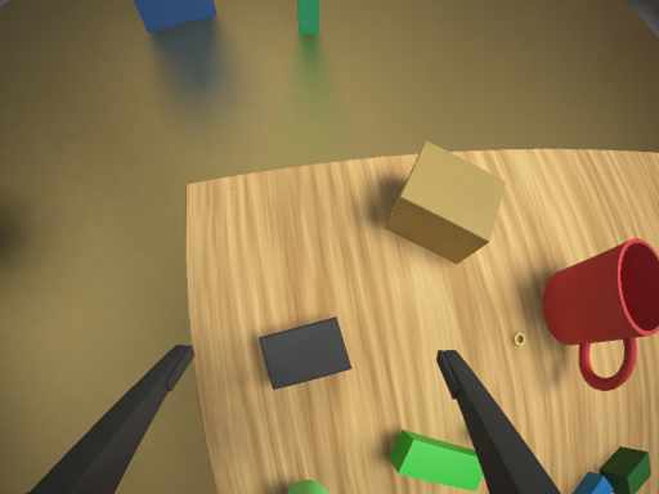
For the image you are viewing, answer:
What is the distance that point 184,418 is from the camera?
37.51 inches

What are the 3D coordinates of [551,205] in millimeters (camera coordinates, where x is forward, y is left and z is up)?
(260, -205, 39)

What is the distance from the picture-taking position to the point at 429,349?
0.222m

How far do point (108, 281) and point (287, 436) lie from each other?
3.946 ft

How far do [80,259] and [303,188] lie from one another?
51.73 inches

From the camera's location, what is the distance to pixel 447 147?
4.239 feet

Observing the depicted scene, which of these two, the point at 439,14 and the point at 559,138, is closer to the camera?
the point at 559,138

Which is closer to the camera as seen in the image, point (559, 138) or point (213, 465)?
point (213, 465)

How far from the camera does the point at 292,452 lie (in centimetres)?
19.8

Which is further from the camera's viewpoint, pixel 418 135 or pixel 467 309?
pixel 418 135

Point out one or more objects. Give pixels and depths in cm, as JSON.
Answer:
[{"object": "nut", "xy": [521, 338], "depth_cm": 22.1}, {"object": "mug", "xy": [600, 306], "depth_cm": 16.6}, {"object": "block", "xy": [305, 353], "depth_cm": 19.5}]

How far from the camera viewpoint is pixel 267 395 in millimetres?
209

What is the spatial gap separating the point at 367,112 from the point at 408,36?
645 millimetres

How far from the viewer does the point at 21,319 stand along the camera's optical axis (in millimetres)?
1008

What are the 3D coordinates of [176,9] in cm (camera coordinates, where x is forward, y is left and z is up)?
(142.7, 86.9, 135.3)

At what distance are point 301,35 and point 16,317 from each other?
1.957 meters

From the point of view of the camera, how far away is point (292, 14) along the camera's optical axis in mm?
1548

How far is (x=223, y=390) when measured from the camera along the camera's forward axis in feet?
0.686
